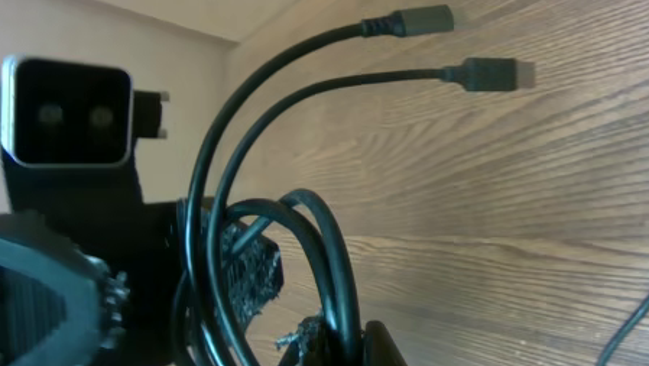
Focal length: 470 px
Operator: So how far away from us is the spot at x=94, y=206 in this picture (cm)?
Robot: 19.3 centimeters
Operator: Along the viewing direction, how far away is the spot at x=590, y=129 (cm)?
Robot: 33.9 centimeters
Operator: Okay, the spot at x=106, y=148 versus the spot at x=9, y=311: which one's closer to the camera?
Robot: the spot at x=9, y=311
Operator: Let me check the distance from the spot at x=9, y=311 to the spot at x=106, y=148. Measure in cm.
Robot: 7.2 centimeters
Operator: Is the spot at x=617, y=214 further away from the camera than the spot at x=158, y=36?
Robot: no
